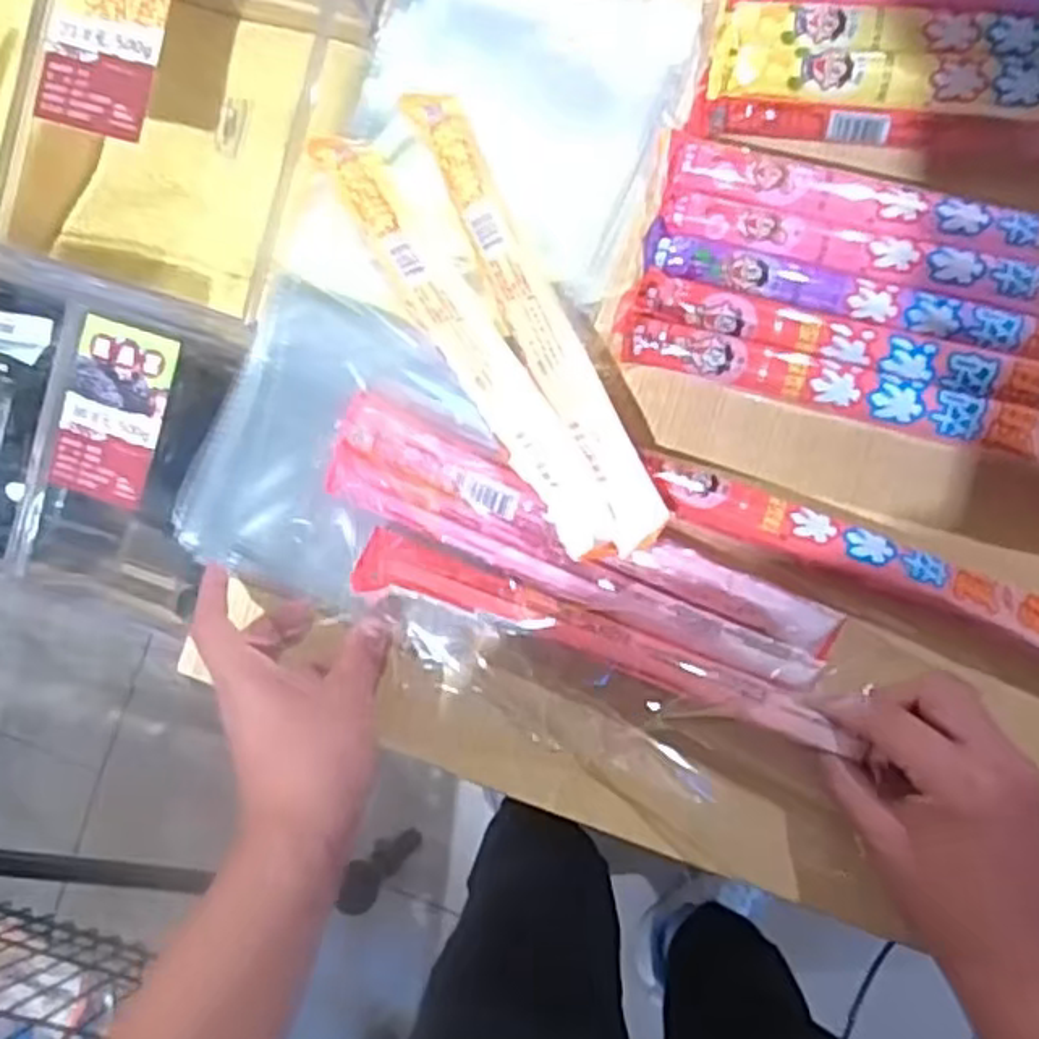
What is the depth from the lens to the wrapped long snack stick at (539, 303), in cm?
49.4
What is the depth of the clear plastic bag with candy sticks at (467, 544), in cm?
50.0
